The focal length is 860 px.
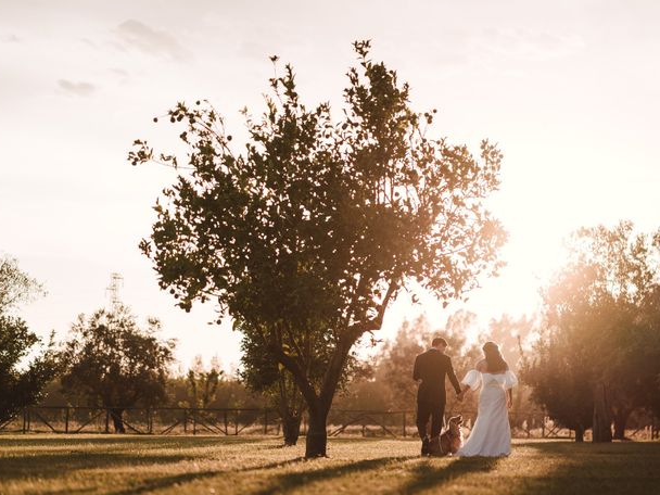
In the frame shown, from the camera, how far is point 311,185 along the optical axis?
1910 centimetres

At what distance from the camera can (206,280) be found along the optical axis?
18675 millimetres

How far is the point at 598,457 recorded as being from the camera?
67.3 feet

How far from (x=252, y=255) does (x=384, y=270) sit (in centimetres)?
288

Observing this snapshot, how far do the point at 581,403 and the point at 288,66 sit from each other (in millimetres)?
34496

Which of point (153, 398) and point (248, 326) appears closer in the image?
point (248, 326)

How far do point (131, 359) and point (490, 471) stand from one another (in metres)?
55.2

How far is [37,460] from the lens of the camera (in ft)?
54.6

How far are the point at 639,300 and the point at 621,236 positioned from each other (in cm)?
406

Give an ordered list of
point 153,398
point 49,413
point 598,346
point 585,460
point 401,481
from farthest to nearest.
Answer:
point 153,398 > point 49,413 > point 598,346 > point 585,460 > point 401,481

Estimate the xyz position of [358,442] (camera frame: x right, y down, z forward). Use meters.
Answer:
(1.30, 8.78, 38.83)

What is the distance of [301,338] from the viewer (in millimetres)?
20944

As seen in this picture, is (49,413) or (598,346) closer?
(598,346)

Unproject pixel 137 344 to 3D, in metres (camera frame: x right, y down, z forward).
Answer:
(-14.67, 7.40, 65.69)

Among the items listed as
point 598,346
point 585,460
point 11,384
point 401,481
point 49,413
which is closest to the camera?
point 401,481

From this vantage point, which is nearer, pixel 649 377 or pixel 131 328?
pixel 649 377

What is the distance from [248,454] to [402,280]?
5775 millimetres

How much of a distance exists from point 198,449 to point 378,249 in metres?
9.41

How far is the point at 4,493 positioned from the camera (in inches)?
386

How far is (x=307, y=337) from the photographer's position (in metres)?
20.1

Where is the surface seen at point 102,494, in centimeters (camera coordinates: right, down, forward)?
(-254, 275, 961)

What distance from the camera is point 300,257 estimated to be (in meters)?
18.8

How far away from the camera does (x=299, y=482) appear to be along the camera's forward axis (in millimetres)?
10760
